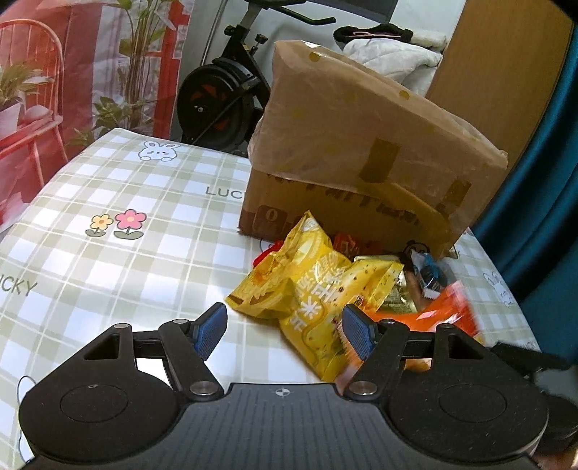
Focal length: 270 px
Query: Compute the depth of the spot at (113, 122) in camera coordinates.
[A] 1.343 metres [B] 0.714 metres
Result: [B]
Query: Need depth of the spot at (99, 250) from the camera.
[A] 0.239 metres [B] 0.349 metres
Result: [A]
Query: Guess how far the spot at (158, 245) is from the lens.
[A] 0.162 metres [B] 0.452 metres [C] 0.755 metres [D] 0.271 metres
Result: [D]
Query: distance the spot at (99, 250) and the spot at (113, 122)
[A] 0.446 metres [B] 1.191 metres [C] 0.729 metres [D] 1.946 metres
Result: [C]
